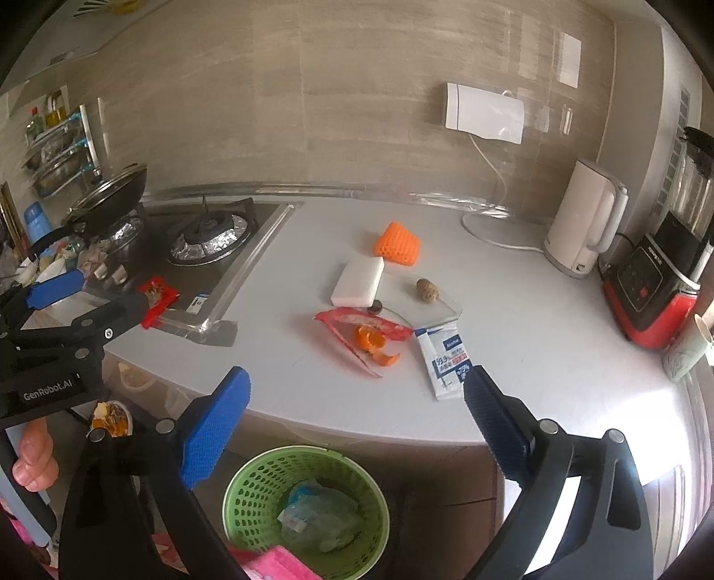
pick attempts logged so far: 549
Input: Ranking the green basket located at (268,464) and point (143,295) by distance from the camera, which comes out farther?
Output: the green basket located at (268,464)
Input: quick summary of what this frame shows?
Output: A kitchen counter with a stove, some small scraps and packaging, and a few appliances, seen from above a gripper with a green basket below.
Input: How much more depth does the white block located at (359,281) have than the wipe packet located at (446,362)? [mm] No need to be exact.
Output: ~78 mm
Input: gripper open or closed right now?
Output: It's open.
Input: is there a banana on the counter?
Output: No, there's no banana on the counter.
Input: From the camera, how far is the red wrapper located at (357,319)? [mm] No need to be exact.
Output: ~368 mm
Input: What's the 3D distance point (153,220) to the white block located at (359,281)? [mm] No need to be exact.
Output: ~703 mm
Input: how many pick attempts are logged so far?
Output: 549 pick attempts
